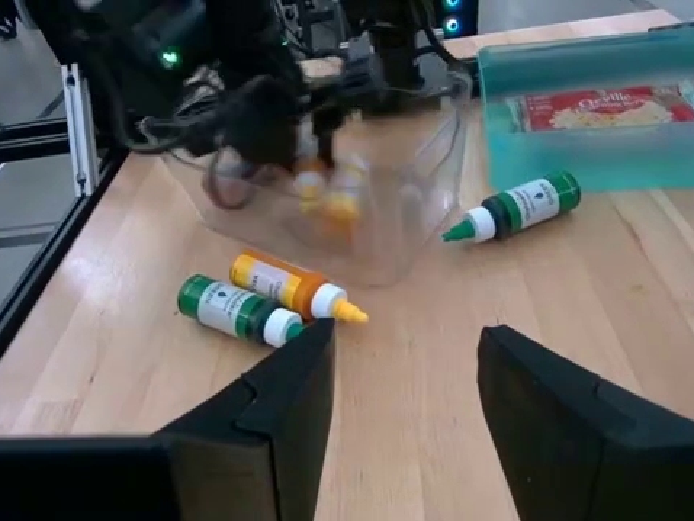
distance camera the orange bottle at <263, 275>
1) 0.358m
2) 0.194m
1
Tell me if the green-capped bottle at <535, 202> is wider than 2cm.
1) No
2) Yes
2
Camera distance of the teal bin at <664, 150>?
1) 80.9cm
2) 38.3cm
2
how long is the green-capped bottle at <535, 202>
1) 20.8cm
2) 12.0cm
2
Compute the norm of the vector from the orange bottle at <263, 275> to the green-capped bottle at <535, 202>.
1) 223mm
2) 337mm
1
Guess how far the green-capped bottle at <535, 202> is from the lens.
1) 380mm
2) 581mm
1
